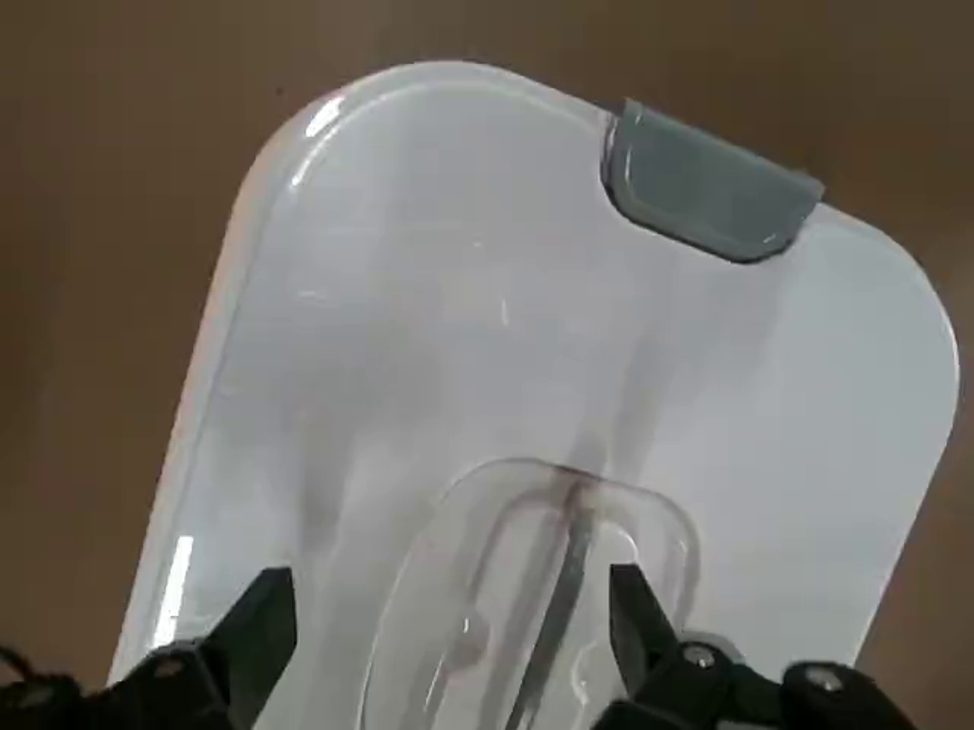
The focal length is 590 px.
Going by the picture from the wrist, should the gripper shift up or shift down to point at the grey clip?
Camera frame says up.
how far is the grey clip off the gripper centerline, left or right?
From here, 6.6 cm to the right.
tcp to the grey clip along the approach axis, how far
About 2.3 cm, forward only.
